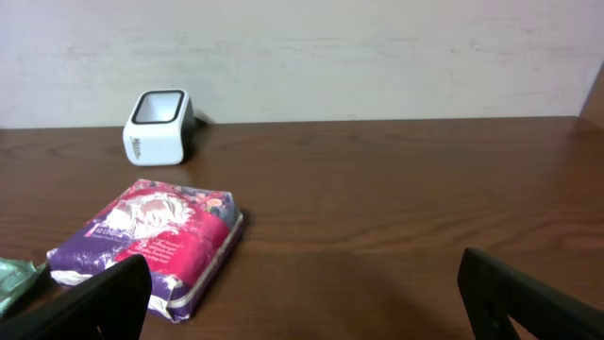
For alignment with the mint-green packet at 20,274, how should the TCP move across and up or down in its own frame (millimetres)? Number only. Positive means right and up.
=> (-239, -118)
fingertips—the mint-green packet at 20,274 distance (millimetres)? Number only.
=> 294
